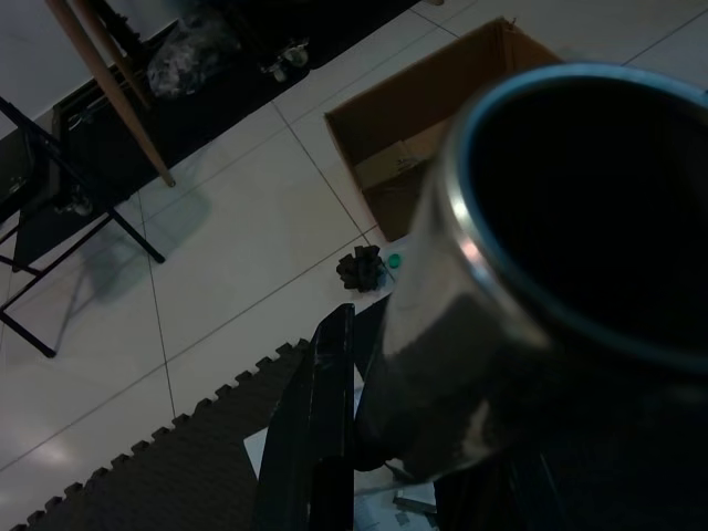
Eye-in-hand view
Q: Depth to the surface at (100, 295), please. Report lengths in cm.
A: 128.9 cm
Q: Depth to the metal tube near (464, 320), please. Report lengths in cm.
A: 4.7 cm
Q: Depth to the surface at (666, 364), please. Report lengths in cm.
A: 4.0 cm
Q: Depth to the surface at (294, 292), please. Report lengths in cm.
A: 101.4 cm
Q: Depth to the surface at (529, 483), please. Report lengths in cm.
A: 6.6 cm
